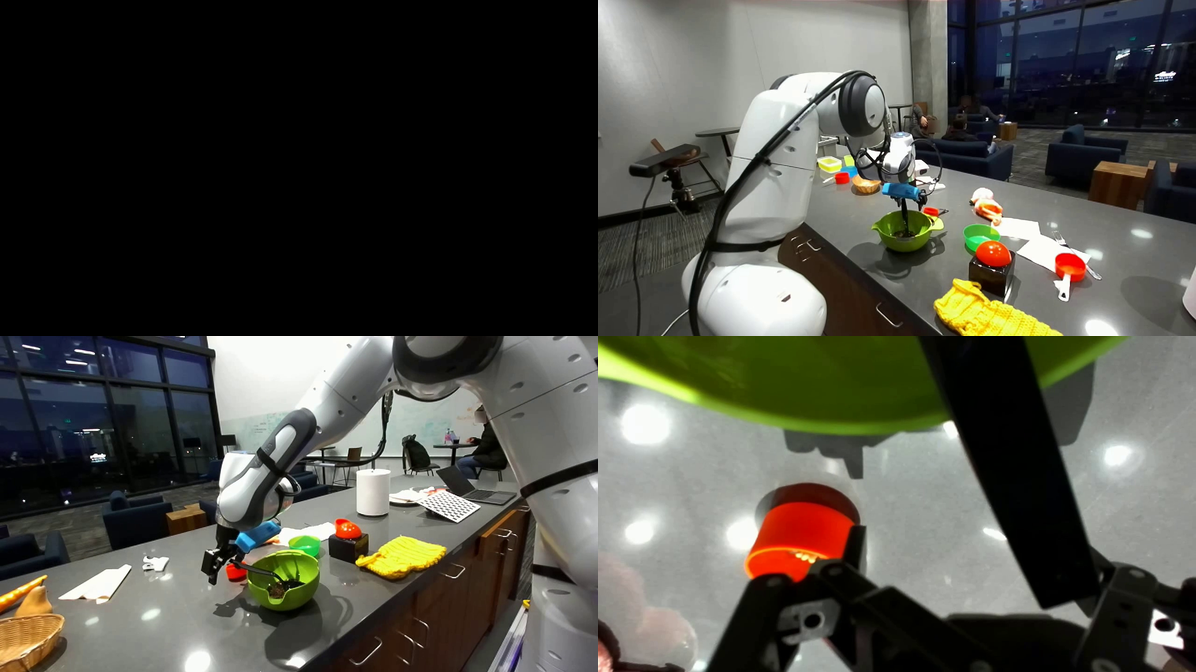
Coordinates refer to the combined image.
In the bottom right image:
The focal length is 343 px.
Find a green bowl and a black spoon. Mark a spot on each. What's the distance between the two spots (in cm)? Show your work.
Green bowl: pixel (808, 396), depth ≈ 9.7 cm
Black spoon: pixel (1018, 476), depth ≈ 8.1 cm
Difference across the image ≈ 5.9 cm
Depth difference = 9.7 - 8.1 = 1.6 cm
Straight-line distance = √(difference across the image² + depth difference²) = √(5.9² + 1.6²) = 6.1 cm
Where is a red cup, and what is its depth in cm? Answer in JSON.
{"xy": [803, 532], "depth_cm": 17.7}
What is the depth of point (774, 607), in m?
0.096
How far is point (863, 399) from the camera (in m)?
0.099
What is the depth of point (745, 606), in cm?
9.6
